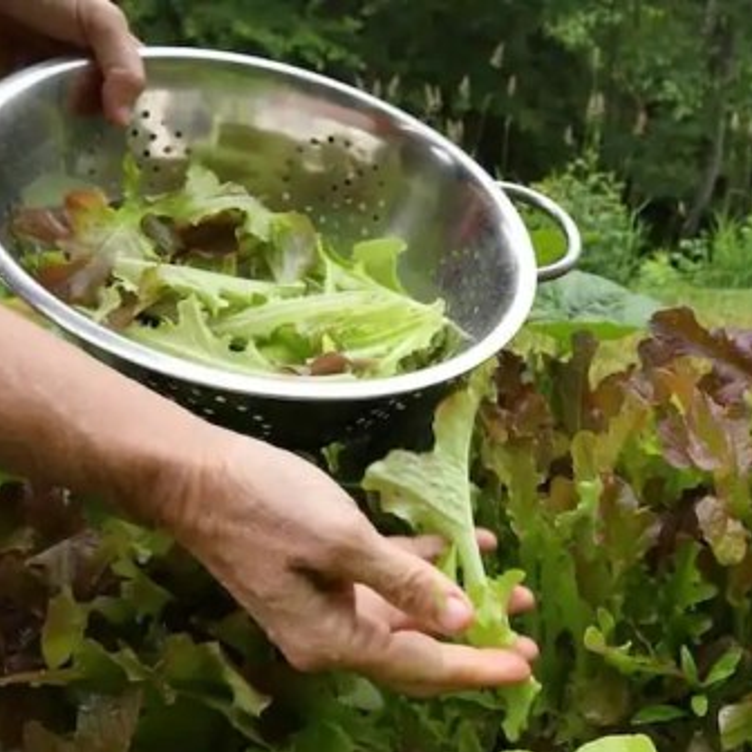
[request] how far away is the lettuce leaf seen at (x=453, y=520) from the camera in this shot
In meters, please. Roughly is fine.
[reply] 0.99m
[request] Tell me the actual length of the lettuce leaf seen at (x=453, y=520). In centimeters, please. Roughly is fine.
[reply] 14cm
